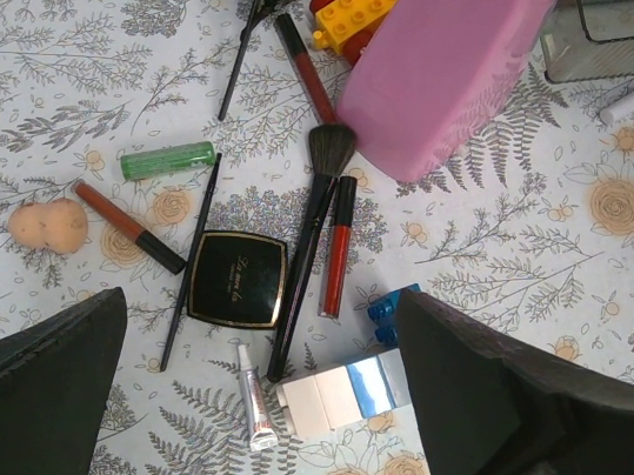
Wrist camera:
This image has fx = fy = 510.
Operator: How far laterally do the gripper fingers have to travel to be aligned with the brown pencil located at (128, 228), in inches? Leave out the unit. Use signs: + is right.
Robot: -3.8
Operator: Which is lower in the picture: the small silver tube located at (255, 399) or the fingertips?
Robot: the small silver tube located at (255, 399)
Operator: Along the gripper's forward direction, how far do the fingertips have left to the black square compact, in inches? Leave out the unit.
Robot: 4.8
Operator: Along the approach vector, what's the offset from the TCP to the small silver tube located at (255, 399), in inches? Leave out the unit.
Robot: 2.2
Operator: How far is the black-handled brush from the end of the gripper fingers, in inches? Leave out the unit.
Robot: 8.5
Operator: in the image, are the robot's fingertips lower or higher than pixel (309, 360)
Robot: higher
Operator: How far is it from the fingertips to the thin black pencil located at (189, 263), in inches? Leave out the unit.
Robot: 8.7
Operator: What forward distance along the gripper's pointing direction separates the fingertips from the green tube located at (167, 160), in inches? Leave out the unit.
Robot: 7.9
